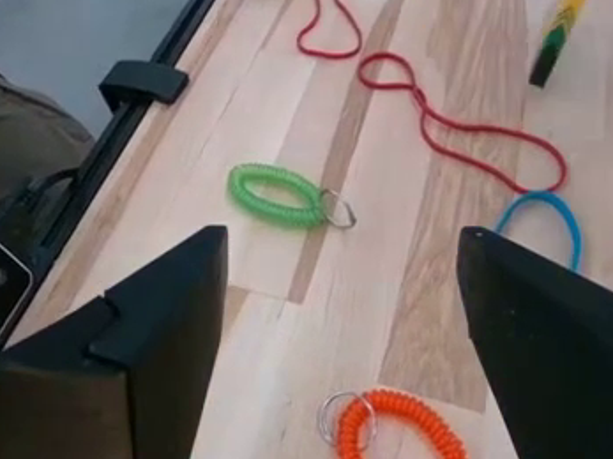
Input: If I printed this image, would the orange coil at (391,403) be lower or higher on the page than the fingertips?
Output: Lower.
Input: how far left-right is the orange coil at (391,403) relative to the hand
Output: 3.3 cm to the right.
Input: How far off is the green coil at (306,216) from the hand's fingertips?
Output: About 19.9 cm.
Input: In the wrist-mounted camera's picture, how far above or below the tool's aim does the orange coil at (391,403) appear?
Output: 13.1 cm down.
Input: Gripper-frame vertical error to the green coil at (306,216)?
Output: 8.5 cm down.
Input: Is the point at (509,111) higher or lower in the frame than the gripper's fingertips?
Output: Higher.
